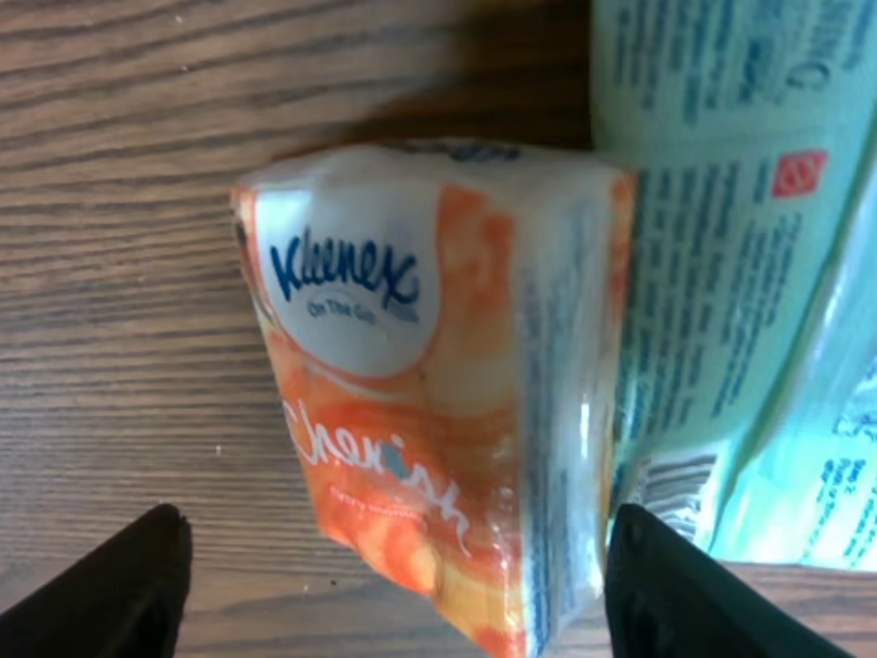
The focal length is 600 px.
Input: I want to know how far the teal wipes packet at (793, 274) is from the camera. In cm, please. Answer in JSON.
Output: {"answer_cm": 7.3}
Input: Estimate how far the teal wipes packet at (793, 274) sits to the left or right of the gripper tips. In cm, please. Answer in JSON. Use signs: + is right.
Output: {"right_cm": 5.1}
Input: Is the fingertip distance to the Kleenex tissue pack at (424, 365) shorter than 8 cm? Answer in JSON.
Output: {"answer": true}
